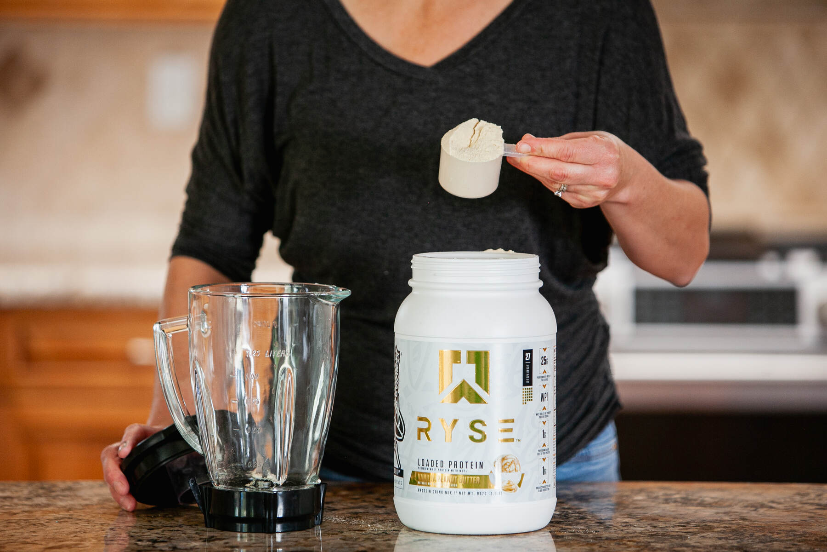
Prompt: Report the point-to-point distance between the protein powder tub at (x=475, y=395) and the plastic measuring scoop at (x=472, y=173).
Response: 31 centimeters

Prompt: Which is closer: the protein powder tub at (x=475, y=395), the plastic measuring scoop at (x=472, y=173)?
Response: the protein powder tub

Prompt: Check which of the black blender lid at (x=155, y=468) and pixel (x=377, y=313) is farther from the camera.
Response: pixel (x=377, y=313)

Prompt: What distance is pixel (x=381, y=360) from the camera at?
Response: 155 centimeters

